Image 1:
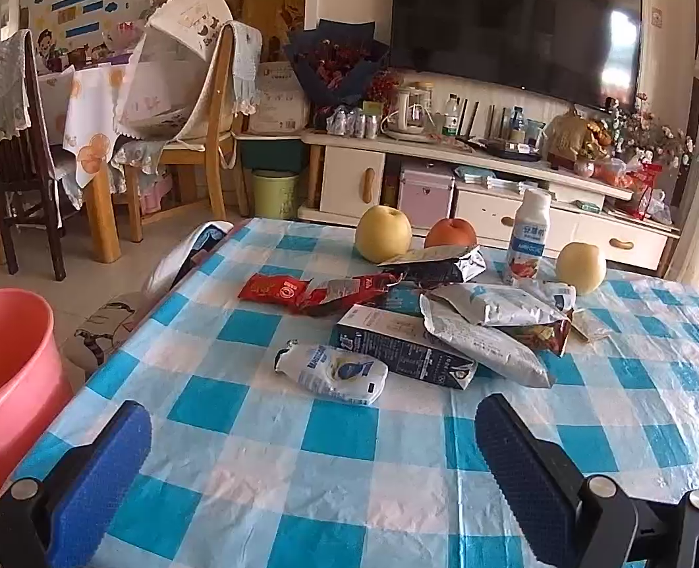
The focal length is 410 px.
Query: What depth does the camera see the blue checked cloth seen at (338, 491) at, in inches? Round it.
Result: 10
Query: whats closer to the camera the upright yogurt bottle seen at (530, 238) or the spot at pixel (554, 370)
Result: spot at pixel (554, 370)
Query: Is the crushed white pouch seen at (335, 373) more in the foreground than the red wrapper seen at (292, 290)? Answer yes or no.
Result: yes
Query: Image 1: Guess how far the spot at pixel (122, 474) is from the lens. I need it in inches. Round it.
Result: 3
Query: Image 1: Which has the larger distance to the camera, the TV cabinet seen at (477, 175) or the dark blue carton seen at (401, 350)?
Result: TV cabinet
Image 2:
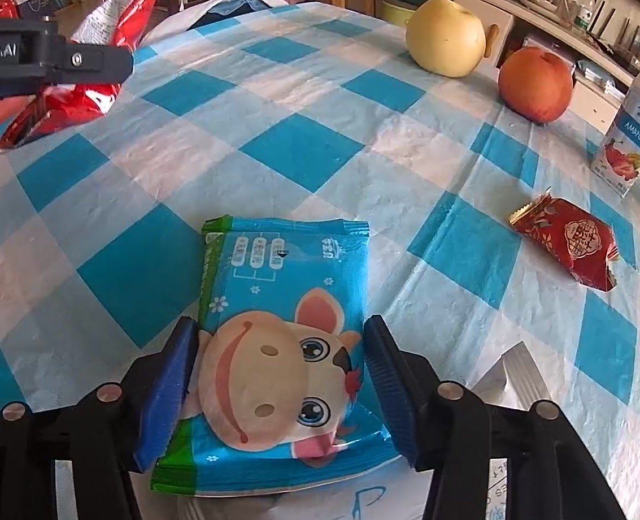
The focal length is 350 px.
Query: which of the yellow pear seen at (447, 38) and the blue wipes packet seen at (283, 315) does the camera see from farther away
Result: yellow pear
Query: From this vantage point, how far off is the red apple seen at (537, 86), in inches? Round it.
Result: 9
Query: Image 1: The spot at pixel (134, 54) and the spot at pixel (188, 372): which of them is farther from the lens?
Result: spot at pixel (134, 54)
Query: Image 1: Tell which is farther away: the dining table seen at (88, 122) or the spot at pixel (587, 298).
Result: dining table seen at (88, 122)
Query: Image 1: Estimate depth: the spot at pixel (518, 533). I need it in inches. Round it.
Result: 9
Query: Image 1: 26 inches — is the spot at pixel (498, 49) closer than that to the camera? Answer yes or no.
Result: no
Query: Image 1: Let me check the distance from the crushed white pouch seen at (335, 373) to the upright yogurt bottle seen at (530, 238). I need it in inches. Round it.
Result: 13
